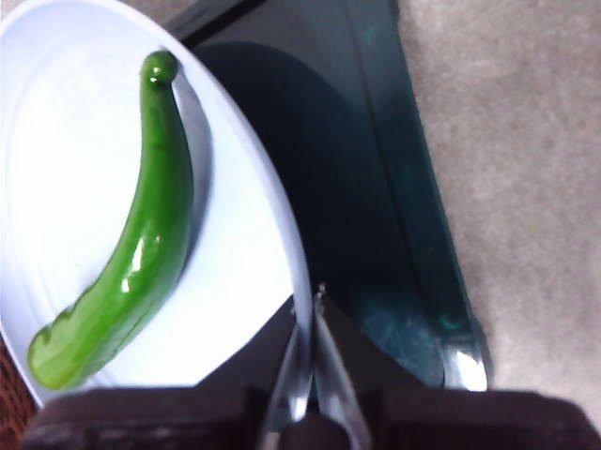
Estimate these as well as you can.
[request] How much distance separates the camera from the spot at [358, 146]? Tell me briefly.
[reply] The spot at [358, 146] sits about 132 mm away.
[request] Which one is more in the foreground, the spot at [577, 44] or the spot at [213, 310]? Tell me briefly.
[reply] The nearer one is the spot at [577, 44].
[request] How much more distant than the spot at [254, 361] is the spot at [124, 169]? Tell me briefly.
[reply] Something like 83 mm.
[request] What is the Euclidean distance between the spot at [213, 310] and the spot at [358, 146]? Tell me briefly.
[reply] ~84 mm
